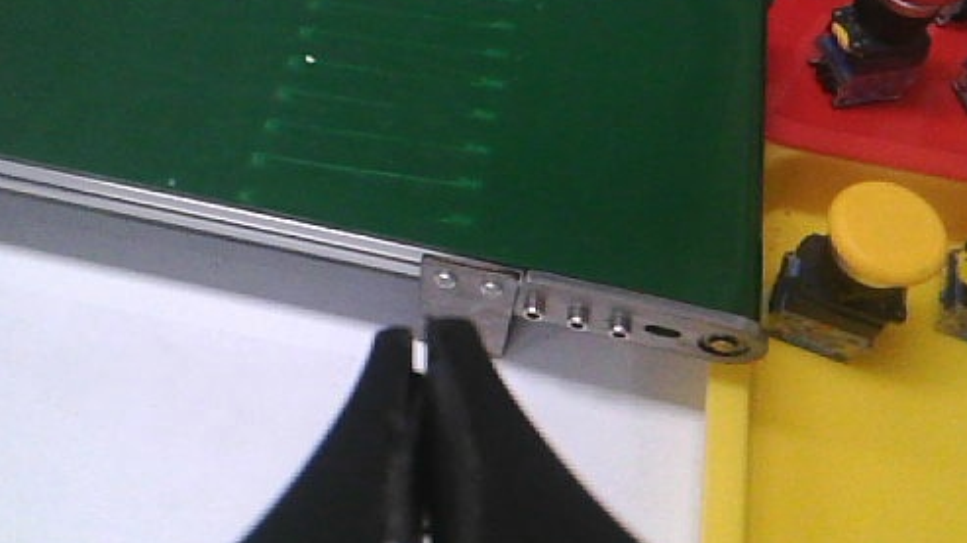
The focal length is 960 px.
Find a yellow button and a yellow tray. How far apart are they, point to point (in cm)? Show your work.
Yellow button: pixel (887, 236), depth ≈ 31.6 cm
Yellow tray: pixel (879, 483), depth ≈ 34.7 cm
Difference across the image ≈ 9.2 cm
Depth difference = 34.7 − 31.6 = 3.1 cm
Total distance = √(difference across the image² + depth difference²) = √(9.2² + 3.1²) = 9.7 cm
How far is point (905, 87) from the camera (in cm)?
43.0
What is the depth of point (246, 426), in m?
0.354
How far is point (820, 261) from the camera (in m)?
0.346
